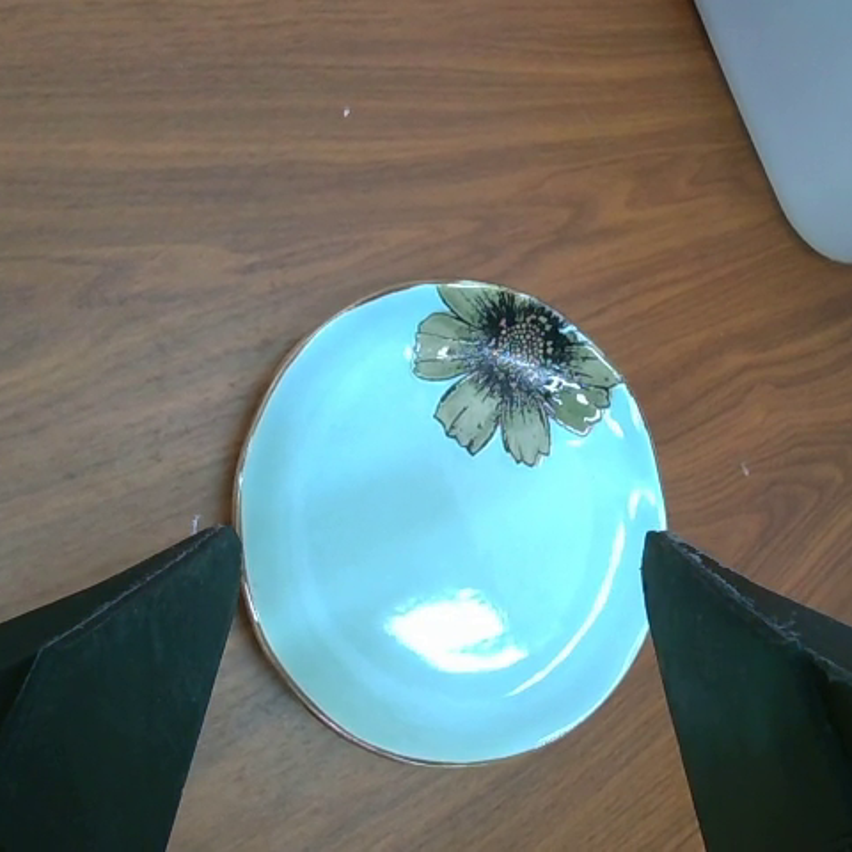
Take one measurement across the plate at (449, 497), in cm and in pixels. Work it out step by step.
Physical size ≈ 19.2 cm
Edge pixels: (420, 285), (482, 762)
Size in pixels = √((482 - 420)² + (762 - 285)²) = 481 px
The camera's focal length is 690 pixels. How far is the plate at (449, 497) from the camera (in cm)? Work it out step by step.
Depth = focal length × physical size / size in pixels = 690 × 19.2 / 481 = 27.5 cm
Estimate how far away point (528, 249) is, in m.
0.340
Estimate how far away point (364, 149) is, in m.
0.305
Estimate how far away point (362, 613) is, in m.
0.269
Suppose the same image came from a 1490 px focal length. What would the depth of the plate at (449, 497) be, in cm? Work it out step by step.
Depth = focal length × physical size / size in pixels = 1490 × 19.2 / 481 = 59.5 cm
